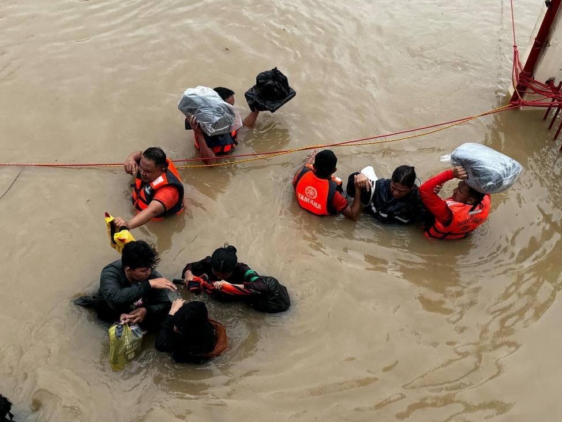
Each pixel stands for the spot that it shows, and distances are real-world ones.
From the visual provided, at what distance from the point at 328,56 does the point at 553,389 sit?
17.0ft

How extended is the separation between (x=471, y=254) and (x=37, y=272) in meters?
4.00

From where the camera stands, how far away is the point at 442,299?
4.75 m

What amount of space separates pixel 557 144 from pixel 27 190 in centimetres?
596

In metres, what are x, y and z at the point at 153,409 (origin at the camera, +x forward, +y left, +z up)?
(3.79, 0.92, -1.44)

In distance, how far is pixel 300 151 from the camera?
20.4 ft

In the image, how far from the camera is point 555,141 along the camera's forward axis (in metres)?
6.51

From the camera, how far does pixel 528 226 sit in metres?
5.46

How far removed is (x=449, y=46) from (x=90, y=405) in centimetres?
683

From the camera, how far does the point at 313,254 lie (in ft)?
16.5

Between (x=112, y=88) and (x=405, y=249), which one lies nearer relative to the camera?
(x=405, y=249)

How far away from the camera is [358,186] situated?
5143 millimetres

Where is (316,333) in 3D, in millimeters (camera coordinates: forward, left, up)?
(4386, -288, -1004)

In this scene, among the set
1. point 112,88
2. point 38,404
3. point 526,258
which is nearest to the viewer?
point 38,404

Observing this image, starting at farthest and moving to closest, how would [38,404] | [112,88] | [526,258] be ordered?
[112,88]
[526,258]
[38,404]

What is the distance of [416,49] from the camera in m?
7.88

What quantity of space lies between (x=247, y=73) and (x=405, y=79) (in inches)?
84.0

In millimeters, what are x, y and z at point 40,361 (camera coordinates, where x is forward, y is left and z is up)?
(3998, 1860, -1163)

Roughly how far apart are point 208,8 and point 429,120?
3847mm

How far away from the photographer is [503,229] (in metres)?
5.43

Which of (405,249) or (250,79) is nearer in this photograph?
(405,249)

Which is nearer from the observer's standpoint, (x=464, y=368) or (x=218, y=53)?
(x=464, y=368)

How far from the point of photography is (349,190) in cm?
549
